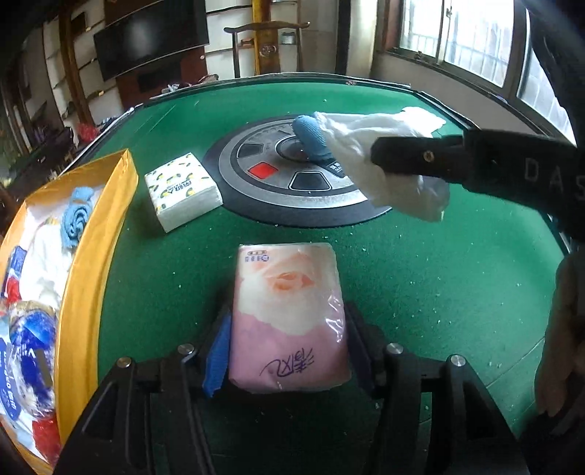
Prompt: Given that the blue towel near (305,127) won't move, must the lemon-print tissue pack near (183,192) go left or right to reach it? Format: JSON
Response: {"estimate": "right"}

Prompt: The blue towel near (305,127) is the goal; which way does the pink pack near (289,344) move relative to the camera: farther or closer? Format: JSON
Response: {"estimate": "farther"}

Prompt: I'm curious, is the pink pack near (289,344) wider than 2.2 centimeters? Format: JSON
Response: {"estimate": true}

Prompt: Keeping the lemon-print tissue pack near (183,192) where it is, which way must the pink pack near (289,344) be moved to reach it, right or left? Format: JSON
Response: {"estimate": "left"}

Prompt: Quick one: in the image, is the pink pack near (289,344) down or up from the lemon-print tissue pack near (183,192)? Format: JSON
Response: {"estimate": "down"}

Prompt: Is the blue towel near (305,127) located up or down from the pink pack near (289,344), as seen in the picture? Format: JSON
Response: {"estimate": "up"}

